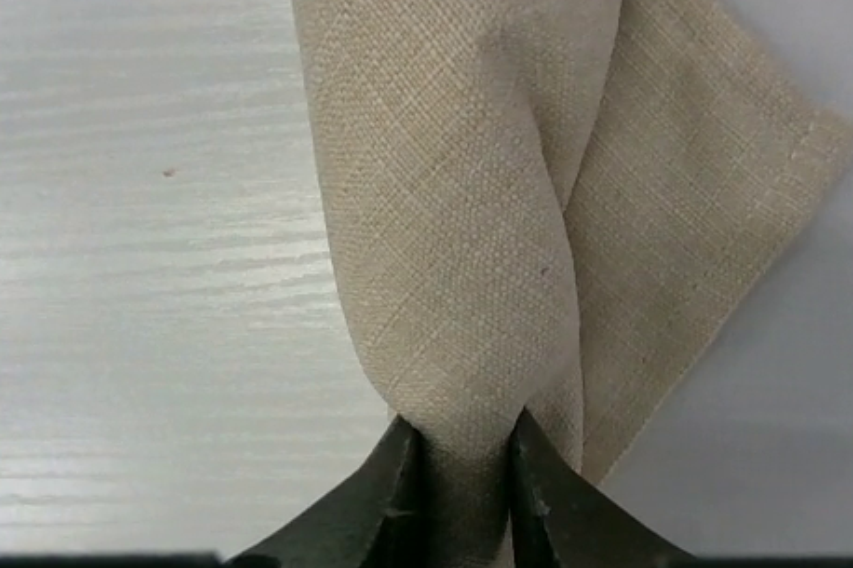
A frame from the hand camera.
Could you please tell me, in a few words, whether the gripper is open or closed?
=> Mostly closed, pinching the item
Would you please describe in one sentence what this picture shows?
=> Two dark gripper fingers hold a bunched piece of beige woven cloth above a pale surface with a wood-grain texture.
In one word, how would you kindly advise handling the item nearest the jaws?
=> Gently
